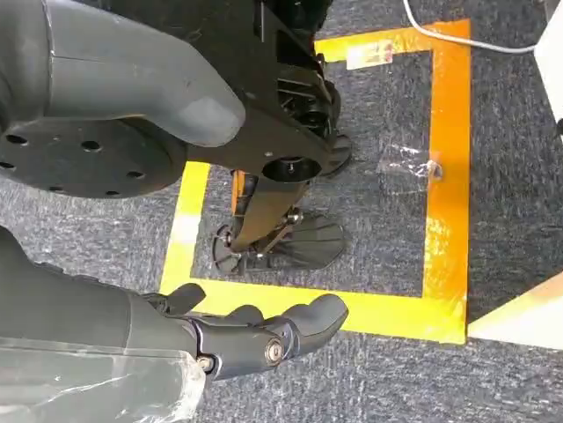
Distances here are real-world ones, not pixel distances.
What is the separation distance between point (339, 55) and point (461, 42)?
22.3 centimetres

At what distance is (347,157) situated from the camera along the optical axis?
2.356 feet

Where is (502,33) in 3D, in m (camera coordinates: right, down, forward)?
(0.396, -0.319, 0.722)

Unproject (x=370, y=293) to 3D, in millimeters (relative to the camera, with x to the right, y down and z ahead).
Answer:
(144, 133, 638)

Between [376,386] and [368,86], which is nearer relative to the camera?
[376,386]

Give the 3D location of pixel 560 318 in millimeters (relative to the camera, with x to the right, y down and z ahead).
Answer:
(215, 83, 313)

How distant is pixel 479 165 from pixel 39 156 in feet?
2.148

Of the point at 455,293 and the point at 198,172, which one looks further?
the point at 198,172

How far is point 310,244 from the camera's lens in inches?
26.61

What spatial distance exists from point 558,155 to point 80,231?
3.067 feet

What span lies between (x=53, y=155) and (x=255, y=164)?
156 mm

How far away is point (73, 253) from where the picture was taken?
83.4 cm

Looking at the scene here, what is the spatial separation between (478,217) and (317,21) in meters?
0.413

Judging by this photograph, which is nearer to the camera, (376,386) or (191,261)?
(376,386)

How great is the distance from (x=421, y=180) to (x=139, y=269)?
1.880 ft

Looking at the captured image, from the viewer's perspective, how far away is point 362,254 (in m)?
0.661

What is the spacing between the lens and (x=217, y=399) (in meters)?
0.649

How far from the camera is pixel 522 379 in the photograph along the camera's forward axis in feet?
1.798

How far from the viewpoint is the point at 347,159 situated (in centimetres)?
72.2

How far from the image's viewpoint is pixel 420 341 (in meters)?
0.597

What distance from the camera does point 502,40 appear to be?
2.353ft
